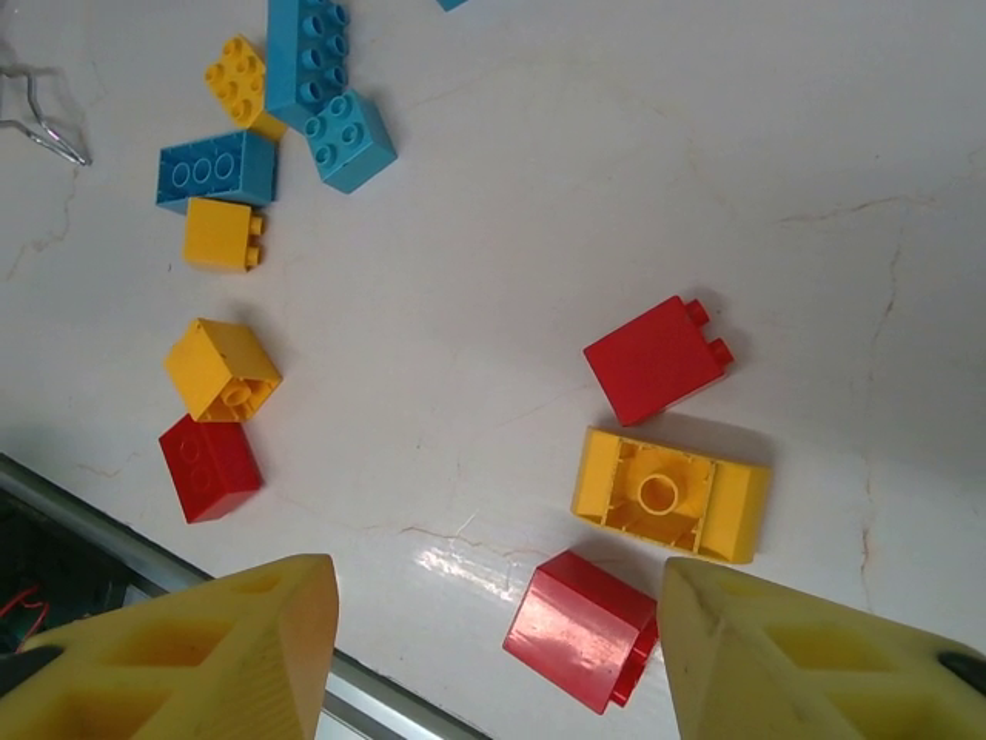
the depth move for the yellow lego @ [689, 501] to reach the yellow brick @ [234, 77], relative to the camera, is farther
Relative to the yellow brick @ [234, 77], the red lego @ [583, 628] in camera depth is closer.
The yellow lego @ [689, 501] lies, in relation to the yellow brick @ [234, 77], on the right side of it in the image.
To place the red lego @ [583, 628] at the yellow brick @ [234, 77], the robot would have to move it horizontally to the left in the image.
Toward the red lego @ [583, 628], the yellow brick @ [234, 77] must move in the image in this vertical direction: down.
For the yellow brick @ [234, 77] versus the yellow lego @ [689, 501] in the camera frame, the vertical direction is up.
